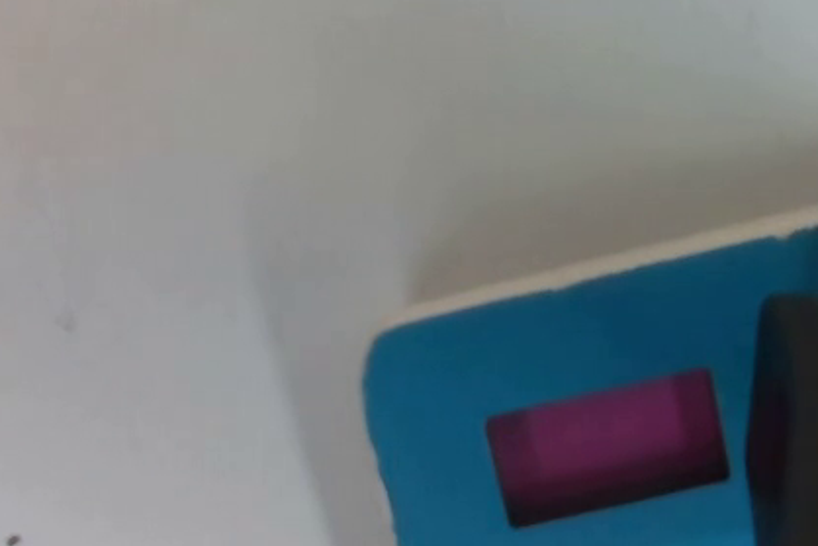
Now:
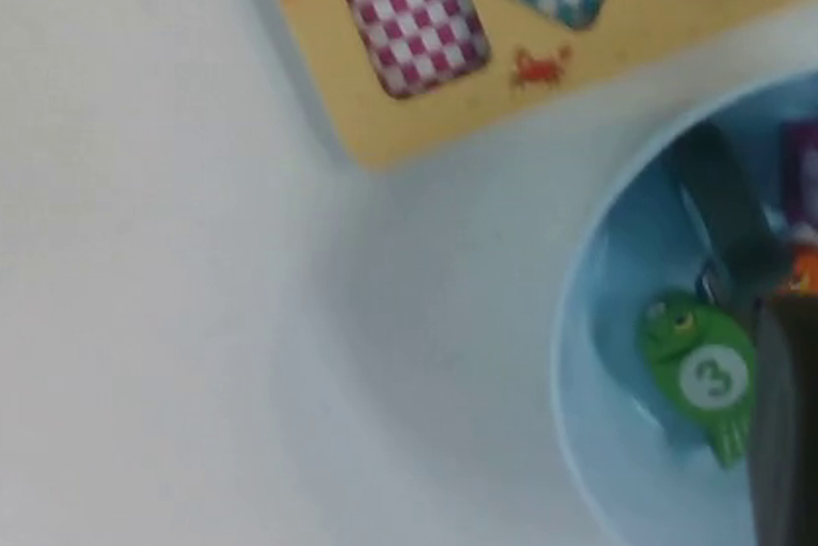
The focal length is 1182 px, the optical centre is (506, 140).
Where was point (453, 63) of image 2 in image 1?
out of view
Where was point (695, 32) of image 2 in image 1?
out of view
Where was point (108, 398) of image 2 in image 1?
out of view
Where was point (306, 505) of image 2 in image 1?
out of view
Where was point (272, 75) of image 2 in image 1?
out of view
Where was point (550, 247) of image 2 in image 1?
out of view
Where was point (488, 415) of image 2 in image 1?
out of view
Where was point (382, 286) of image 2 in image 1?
out of view
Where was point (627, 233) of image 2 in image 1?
out of view
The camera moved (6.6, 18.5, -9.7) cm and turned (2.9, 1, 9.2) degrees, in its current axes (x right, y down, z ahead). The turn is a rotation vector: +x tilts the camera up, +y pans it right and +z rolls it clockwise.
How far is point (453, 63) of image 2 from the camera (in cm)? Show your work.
In image 1: out of view, so can't triangulate
Estimated depth ~ 24.3 cm
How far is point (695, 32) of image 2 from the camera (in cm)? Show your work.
In image 1: out of view, so can't triangulate
Estimated depth ~ 24.6 cm
